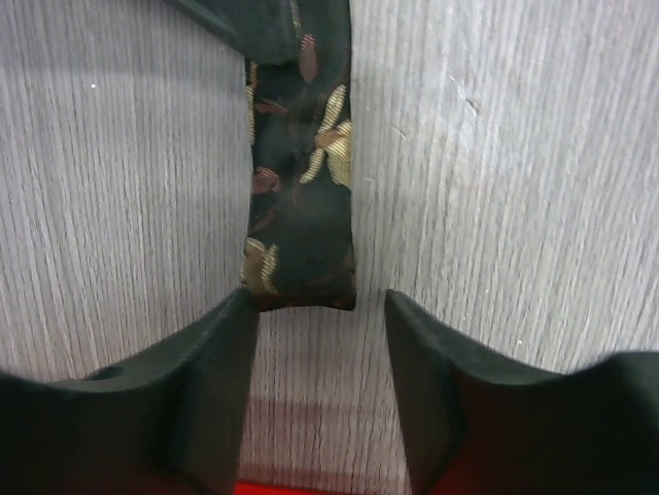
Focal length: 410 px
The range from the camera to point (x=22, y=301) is 169 millimeters.
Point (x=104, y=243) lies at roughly 160 millimeters from the camera.
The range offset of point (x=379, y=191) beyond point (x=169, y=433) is 80 millimeters.
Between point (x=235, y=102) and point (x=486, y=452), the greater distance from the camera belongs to point (x=235, y=102).
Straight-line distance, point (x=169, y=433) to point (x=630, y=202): 160 millimeters.
